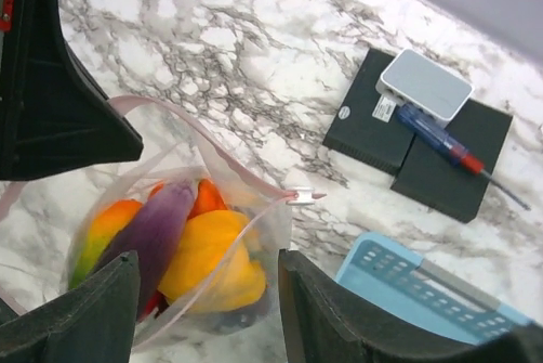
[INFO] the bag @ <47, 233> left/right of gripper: Left
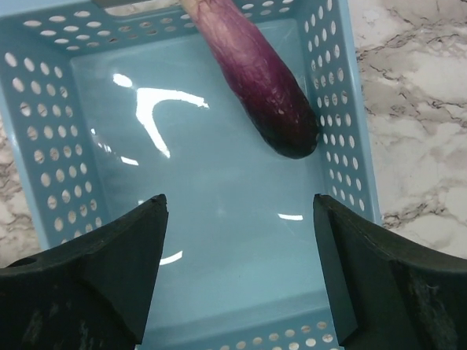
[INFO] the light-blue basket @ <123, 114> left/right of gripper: Left
